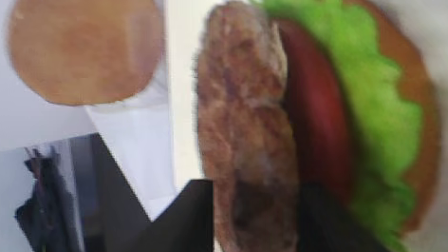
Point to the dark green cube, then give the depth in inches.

The camera can't see the dark green cube from here.

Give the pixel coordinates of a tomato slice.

<321, 124>

